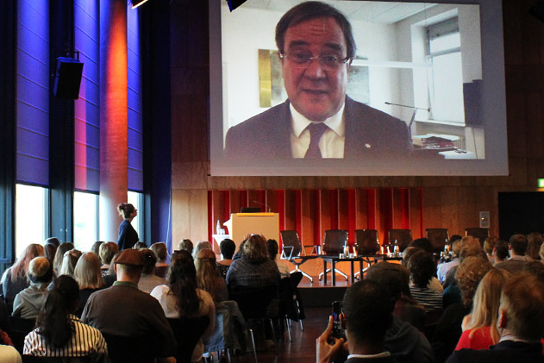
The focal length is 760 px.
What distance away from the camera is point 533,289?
2.73 metres

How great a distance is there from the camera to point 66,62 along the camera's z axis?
1127 centimetres

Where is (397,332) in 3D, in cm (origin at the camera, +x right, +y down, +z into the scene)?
(58, 70, 367)

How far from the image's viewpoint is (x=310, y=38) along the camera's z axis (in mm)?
16283

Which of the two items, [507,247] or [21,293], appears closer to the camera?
[21,293]

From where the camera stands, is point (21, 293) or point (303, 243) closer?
point (21, 293)

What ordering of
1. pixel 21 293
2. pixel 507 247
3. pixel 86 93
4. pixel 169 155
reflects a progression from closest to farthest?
pixel 21 293
pixel 507 247
pixel 86 93
pixel 169 155

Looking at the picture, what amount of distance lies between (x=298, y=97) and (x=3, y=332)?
1275cm

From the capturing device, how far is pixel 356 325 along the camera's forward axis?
236 cm

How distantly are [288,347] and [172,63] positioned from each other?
30.9ft

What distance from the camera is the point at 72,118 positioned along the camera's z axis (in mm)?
12838

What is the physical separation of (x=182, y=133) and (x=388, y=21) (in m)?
5.10

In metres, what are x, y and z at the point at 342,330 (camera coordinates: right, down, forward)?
(0.27, 0.57, 2.98)

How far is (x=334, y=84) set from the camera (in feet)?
53.4

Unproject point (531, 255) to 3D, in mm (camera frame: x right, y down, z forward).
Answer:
(2496, 714, 7729)

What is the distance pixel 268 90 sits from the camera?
52.6 ft

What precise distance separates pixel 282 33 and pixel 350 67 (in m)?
1.62

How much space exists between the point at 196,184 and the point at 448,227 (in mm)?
5796

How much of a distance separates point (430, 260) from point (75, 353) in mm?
2808

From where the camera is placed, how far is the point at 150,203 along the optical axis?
55.0 ft

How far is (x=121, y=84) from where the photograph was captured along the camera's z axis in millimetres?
13721

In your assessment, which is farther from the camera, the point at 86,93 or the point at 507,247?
the point at 86,93

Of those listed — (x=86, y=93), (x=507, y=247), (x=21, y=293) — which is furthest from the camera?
(x=86, y=93)
